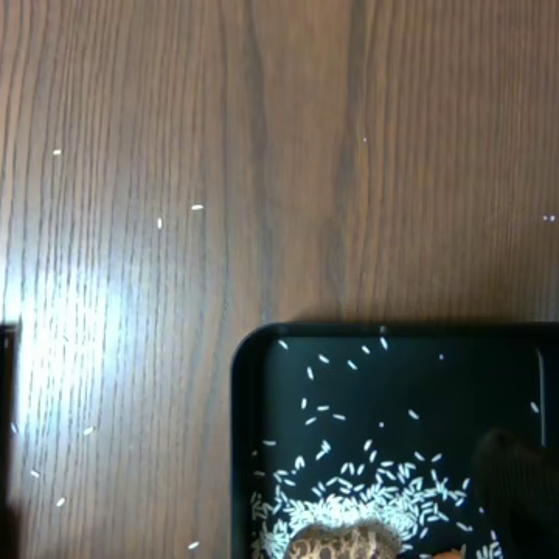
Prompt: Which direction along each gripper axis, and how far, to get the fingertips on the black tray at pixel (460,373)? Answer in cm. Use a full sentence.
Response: The fingertips will meet the black tray at pixel (460,373) after a gripper-frame move of 12.7 cm to the right, 10.1 cm down and 16.4 cm forward.

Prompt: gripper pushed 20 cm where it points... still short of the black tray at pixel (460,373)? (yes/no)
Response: no

